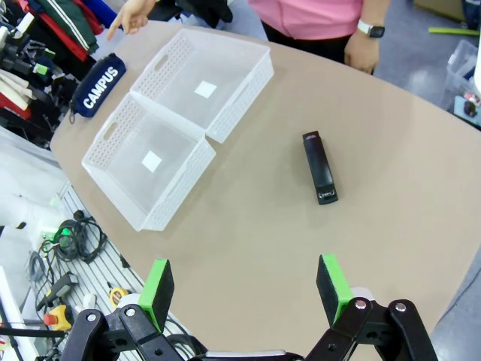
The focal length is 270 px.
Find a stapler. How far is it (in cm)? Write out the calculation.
Location: (320, 167)
Opposite edges: (311, 132), (328, 203)
Size in the image = √((328 − 311)² + (203 − 132)²) = 73 px
True size ≈ 11.9 cm
Distance = focal length × true size / size in the image = 270 × 11.9 / 73 = 44.0 cm
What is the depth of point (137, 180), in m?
0.60
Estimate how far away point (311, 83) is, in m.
0.51
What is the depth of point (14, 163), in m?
1.46
